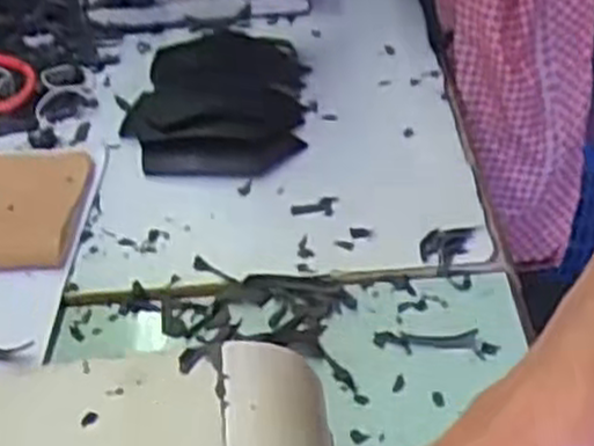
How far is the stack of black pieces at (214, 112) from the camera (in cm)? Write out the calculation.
Edge pixels: (122, 121), (304, 121)
Physical span ≈ 19.2 cm
Span in pixels = 304 − 122 = 182 px
Focal length ≈ 930 px
Depth = focal length × physical span ÷ span in pixels = 930 × 19.2 ÷ 182 = 98.1 cm
